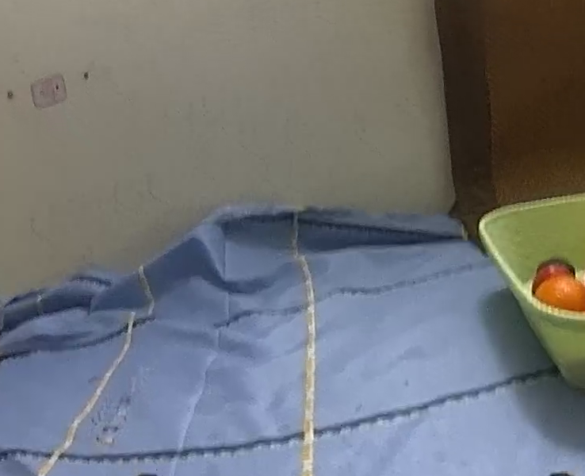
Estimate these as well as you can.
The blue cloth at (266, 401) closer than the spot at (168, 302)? Yes
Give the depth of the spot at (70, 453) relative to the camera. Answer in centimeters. Approximately 31.8 centimeters
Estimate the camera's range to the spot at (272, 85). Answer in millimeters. Approximately 510 millimeters
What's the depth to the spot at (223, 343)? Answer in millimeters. Approximately 402 millimeters
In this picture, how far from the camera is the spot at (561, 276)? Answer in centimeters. Approximately 29.6 centimeters
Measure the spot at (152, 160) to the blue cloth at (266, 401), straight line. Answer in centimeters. Approximately 28.3 centimeters
